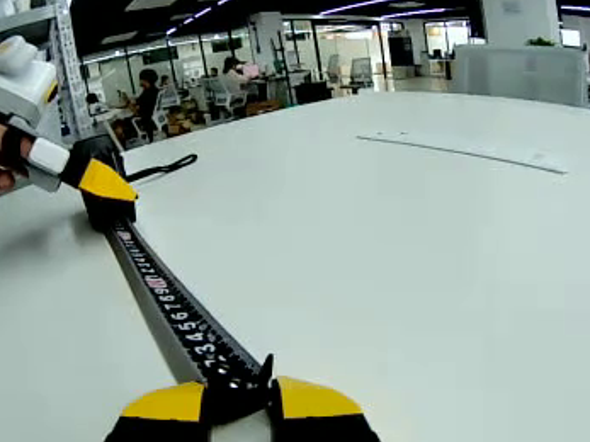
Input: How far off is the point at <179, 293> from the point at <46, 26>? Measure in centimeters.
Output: ~139.1 cm
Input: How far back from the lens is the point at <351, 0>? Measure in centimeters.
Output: ~505.0 cm
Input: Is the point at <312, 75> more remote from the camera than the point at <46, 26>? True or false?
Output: true
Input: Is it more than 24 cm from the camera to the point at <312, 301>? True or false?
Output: false
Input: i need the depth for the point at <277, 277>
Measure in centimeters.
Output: ~20.5 cm
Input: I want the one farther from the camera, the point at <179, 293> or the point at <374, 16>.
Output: the point at <374, 16>
